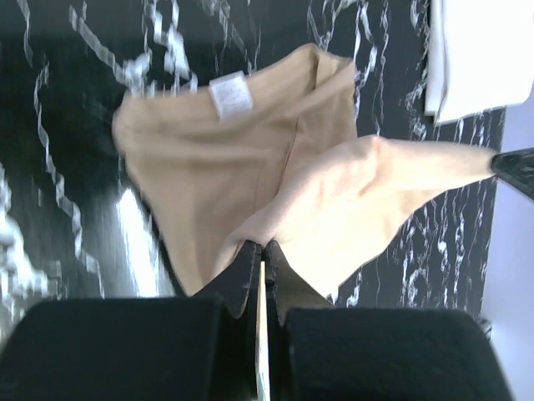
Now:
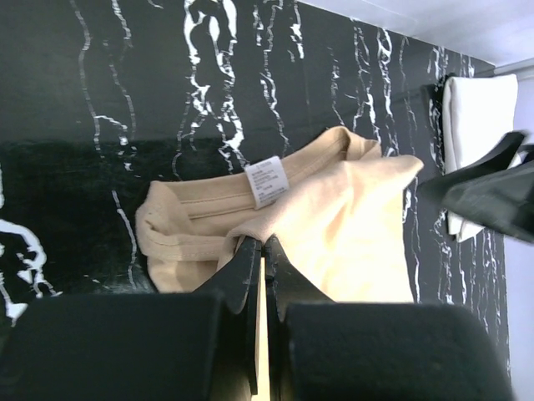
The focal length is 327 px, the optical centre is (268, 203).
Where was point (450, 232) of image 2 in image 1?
[427, 109]
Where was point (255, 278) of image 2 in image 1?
on the gripper
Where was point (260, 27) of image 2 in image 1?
out of view
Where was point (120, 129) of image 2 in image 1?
out of view
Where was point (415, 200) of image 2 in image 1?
[383, 60]
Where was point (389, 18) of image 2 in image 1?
out of view
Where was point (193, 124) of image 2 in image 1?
out of view
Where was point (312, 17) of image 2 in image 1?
out of view
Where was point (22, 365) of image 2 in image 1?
on the gripper
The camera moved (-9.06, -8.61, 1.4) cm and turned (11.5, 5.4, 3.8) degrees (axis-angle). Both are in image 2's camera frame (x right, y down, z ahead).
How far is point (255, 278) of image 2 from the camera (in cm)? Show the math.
Match in image 1: it moves with the camera, so can't triangulate
Depth by eye: about 9.5 cm
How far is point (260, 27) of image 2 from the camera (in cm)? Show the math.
Match in image 1: out of view, so can't triangulate
Depth by eye: about 23.3 cm
